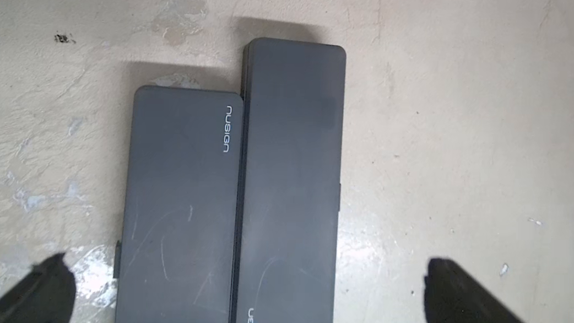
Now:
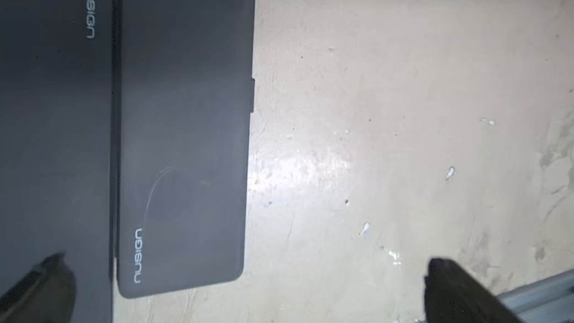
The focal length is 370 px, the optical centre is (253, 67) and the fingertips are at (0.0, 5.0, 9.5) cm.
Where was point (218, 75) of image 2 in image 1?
[314, 182]
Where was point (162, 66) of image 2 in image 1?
[274, 175]
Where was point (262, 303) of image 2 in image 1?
out of view
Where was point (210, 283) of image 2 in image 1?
out of view
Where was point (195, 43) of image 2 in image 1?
[299, 156]
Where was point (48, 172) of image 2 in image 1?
[189, 257]
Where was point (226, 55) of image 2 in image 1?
[320, 166]
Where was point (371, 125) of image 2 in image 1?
[431, 222]
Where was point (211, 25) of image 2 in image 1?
[310, 142]
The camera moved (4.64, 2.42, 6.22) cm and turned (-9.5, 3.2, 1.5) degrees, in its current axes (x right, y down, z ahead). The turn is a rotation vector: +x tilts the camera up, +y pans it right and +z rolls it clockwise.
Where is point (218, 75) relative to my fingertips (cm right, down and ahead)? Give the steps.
In image 1: (314, 182)
Lens distortion: small
With the camera's turn undone = (314, 182) rotated by (9.5, -3.2, -1.5) degrees = (293, 116)
Shift in x = 293 - 218 = 75 px
Pixels from centre = 293 - 253 = 40 px
Depth = (focal length × move right - pixels from centre × move ahead) / shift = (370 × 4.64 - 40 × 6.22) / 75 = (1716.8 - 248.8) / 75 = 1468 / 75 = 19.6 cm
Right of the camera = (x - centre x) × depth / focal length = (218 - 253) × 19.6 / 370 = -1.9 cm
Down from the camera = (y - centre y) × depth / focal length = (75 - 67) × 19.6 / 370 = 0.4 cm
Offset = (right, down, depth) - fingertips = (-1.9, 0.4, 19.6) - (0.0, 5.0, 9.5) = (-1.9, -4.6, 10.1) cm
If I closed now, would that point be between the fingertips? no
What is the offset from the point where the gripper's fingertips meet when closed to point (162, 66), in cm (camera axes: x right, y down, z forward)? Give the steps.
In image 1: (274, 175)
Lens distortion: small
With the camera's turn undone = (274, 175) rotated by (9.5, -3.2, -1.5) degrees = (255, 111)
Shift in x = 255 - 162 = 93 px
Pixels from centre = 255 - 253 = 2 px
Depth = (focal length × move right - pixels from centre × move ahead) / shift = (370 × 4.64 - 2 × 6.22) / 93 = (1716.8 - 12.44) / 93 = 1704.36 / 93 = 18.3 cm
Right of the camera = (x - centre x) × depth / focal length = (162 - 253) × 18.3 / 370 = -4.5 cm
Down from the camera = (y - centre y) × depth / focal length = (66 - 67) × 18.3 / 370 = 0.0 cm
Offset = (right, down, depth) - fingertips = (-4.5, 0.0, 18.3) - (0.0, 5.0, 9.5) = (-4.5, -5.0, 8.8) cm
If I closed now, would that point be between the fingertips? no
